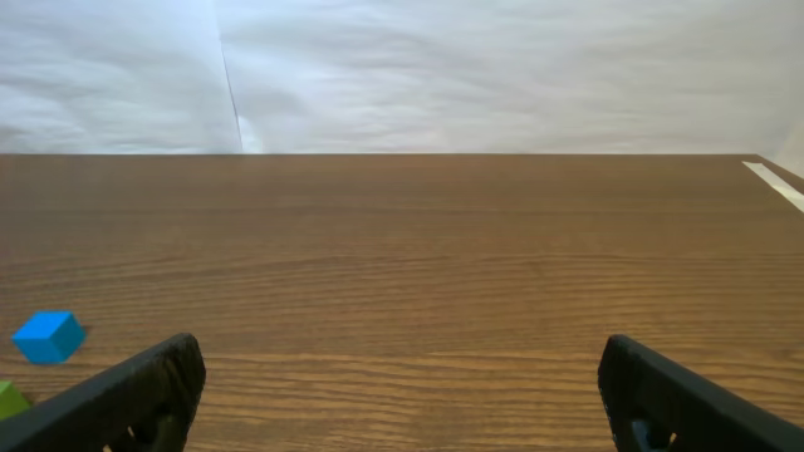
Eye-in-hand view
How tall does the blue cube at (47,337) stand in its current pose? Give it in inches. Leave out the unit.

1.0

